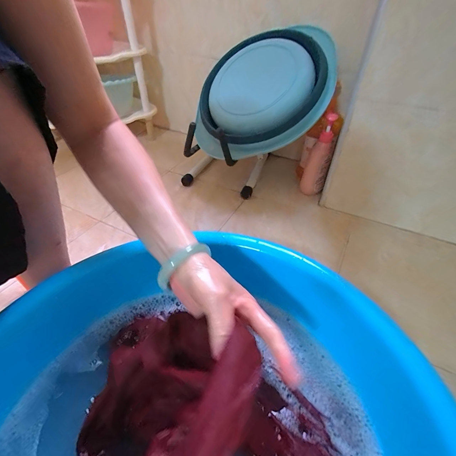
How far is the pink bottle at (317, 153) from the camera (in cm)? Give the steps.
Edges: (332, 112), (307, 195)
Real size: about 24.6 cm
Size in pixels = sqrt((332 - 307)^2 + (195 - 112)^2) = 87 px
Focal length: about 260 px
Distance from the camera = focal length * real size / size in pixels = 260 * 24.6 / 87 = 73.5 cm
